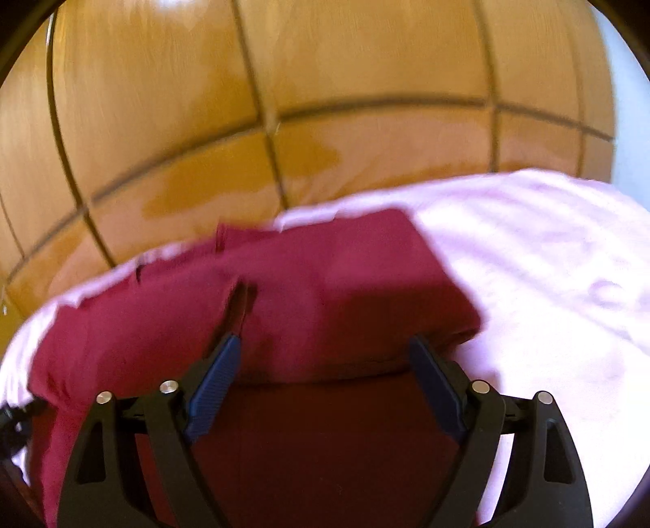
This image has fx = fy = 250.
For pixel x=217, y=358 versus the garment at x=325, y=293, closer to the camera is pixel x=217, y=358.
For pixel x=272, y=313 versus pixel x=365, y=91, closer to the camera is pixel x=272, y=313.
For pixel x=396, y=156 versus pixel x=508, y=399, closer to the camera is pixel x=508, y=399.
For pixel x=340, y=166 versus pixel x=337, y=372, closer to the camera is pixel x=337, y=372.
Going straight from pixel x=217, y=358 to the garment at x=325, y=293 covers 3.5 inches.
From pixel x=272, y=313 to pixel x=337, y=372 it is 2.3 inches.
